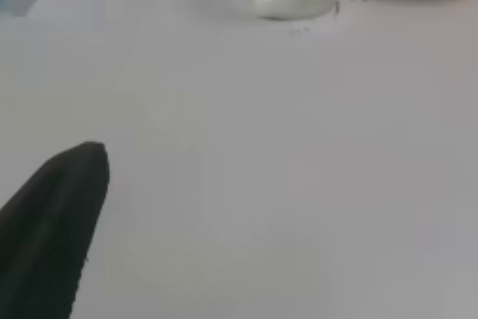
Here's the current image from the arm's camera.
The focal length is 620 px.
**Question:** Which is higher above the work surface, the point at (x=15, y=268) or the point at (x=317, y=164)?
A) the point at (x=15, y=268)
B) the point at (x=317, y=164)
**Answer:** A) the point at (x=15, y=268)

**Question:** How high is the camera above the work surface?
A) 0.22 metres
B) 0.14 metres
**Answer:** A) 0.22 metres

